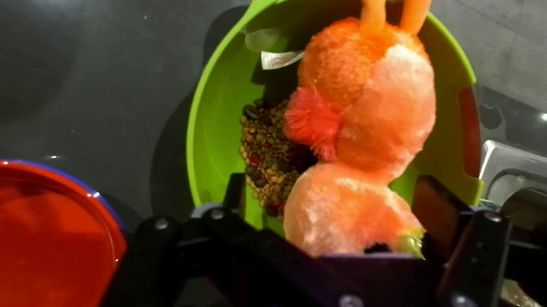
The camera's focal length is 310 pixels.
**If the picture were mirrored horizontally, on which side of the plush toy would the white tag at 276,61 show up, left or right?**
right

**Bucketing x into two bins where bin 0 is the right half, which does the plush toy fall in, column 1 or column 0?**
column 0

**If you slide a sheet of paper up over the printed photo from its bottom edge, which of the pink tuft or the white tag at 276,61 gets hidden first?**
the pink tuft

